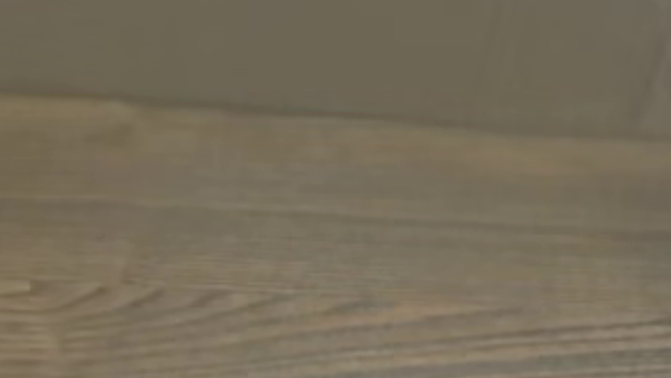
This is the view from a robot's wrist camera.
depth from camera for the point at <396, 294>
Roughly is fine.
Roughly 42 cm from the viewpoint.
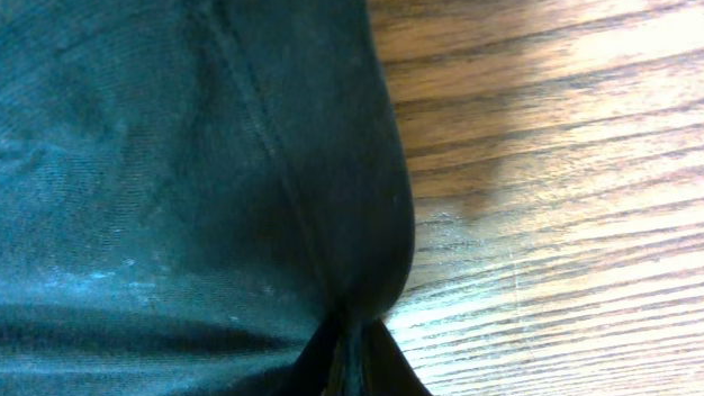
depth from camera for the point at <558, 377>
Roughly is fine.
Roughly 11 cm from the viewpoint.
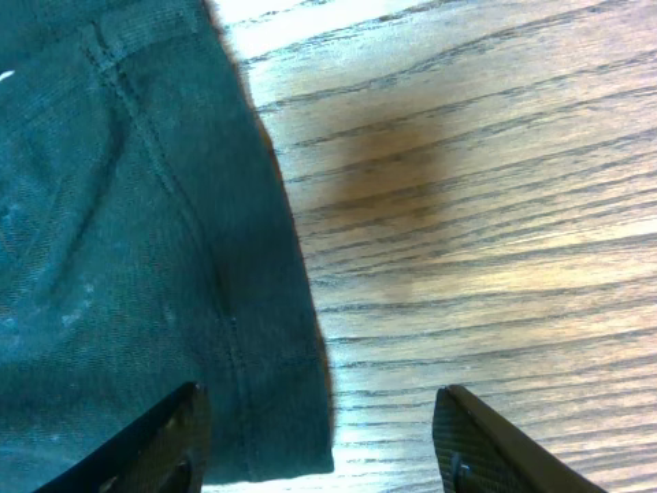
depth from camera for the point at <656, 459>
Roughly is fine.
Roughly 14 cm from the viewpoint.
